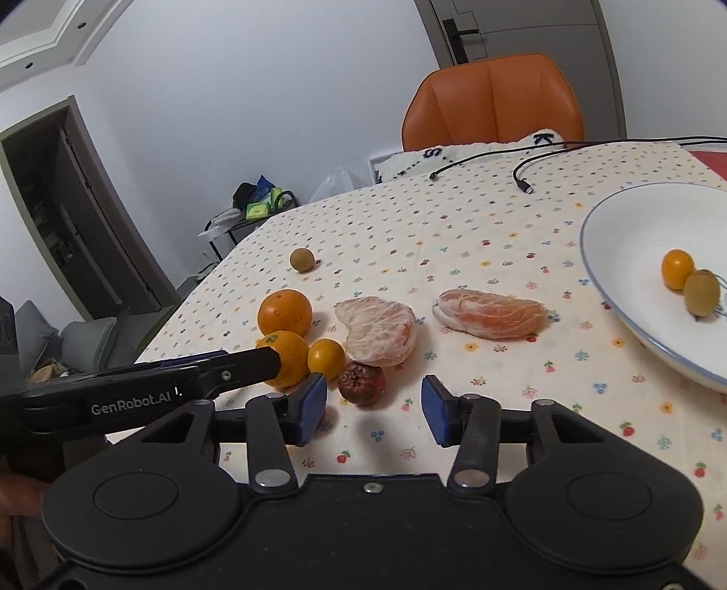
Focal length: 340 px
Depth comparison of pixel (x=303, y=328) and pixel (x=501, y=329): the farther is pixel (x=303, y=328).
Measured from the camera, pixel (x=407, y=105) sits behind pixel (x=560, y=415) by 139.2 centimetres.
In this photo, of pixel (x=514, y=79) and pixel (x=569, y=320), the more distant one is pixel (x=514, y=79).
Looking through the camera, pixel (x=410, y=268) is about 28.7 centimetres away.
